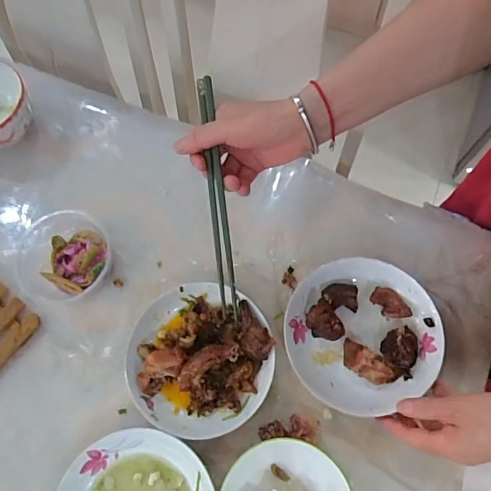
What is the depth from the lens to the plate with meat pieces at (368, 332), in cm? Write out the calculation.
Edge pixels: (283, 337), (444, 337)
Real size across the view ~ 18.3 cm
Size in pixels = 444 - 283 = 161 px
Focal length ~ 420 px
Distance from the camera = focal length * real size / size in pixels = 420 * 18.3 / 161 = 47.7 cm
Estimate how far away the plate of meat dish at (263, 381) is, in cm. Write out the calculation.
Edge pixels: (201, 281), (200, 440)
Real size across the view ~ 17.9 cm
Size in pixels = sqrt((201 - 200)**2 + (440 - 281)**2) = 159 px
Distance from the camera = focal length * real size / size in pixels = 420 * 17.9 / 159 = 47.3 cm
